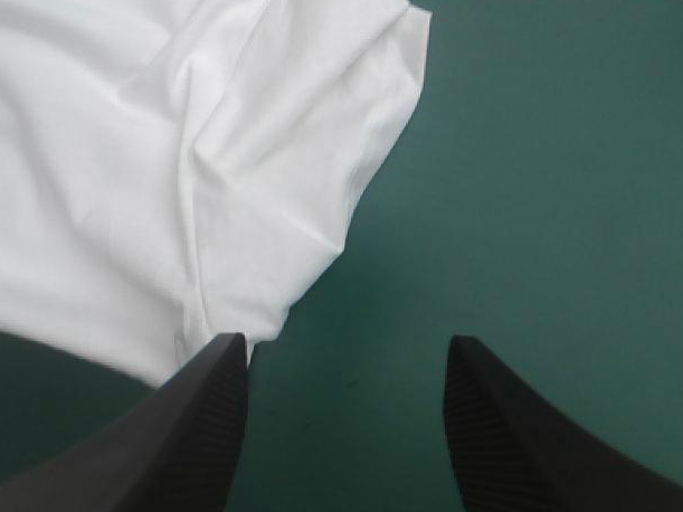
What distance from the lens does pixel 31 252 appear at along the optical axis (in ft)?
0.905

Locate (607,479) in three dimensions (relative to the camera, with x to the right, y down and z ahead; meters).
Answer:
(0.033, 0.028, 0.071)

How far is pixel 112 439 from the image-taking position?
0.079m

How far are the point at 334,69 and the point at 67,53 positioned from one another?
132 mm

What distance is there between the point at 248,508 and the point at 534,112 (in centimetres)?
24.9

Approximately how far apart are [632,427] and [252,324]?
0.202 meters

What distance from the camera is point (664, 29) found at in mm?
281

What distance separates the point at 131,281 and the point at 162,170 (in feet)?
0.187

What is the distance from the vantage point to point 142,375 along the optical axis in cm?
27.9

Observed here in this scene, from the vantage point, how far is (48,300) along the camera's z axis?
277mm

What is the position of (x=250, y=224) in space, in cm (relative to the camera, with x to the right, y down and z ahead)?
(-4.6, -1.6, 28.0)

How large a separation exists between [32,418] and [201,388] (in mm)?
238

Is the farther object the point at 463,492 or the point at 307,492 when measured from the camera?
the point at 307,492

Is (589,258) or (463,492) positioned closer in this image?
(463,492)

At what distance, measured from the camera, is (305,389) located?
0.287 metres

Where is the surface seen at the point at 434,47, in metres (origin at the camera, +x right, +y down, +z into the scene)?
(0.047, -0.107, 0.278)

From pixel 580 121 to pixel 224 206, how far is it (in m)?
0.187

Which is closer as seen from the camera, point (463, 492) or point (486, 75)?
point (463, 492)

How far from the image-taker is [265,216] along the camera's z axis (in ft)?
0.919

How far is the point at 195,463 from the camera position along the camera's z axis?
8.7 cm

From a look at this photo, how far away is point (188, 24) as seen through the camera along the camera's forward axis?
27.0 cm
